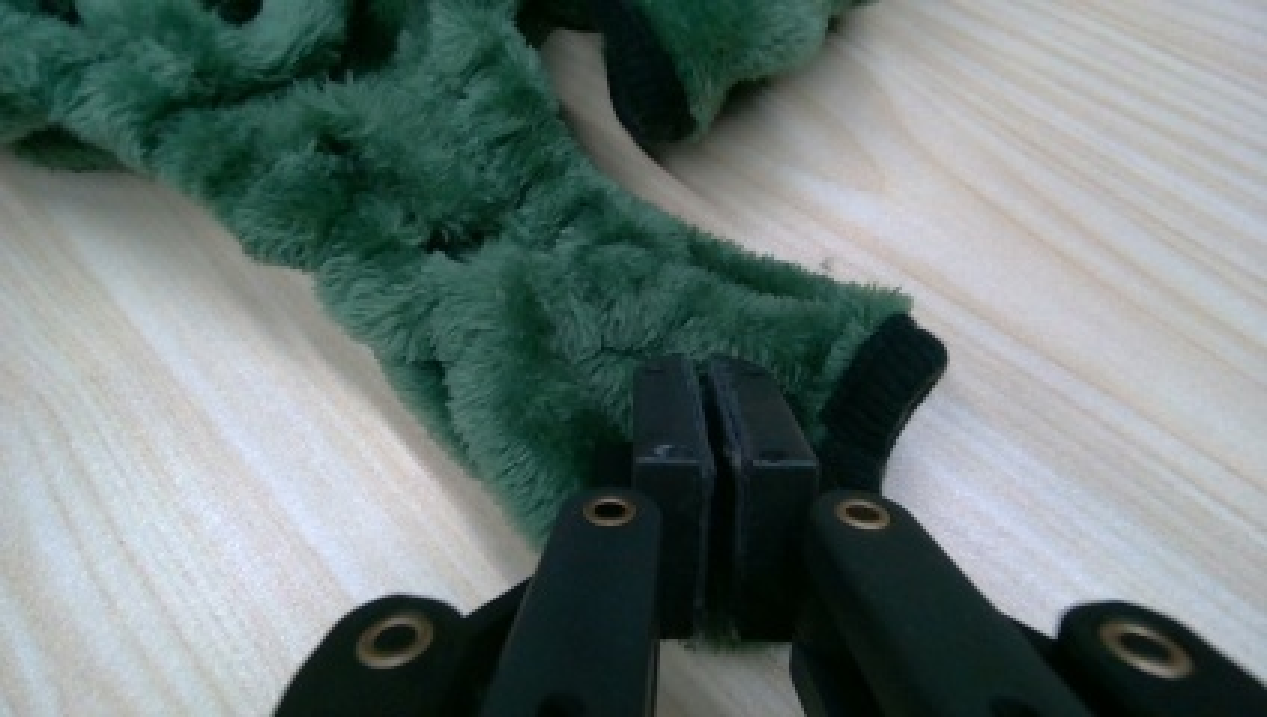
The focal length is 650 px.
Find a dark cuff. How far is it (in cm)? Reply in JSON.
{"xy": [880, 389], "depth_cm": 9.0}
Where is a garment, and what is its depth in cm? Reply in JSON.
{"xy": [449, 237], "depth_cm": 10.9}
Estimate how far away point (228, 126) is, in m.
0.10
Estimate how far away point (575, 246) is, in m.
0.11
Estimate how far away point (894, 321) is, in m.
0.09
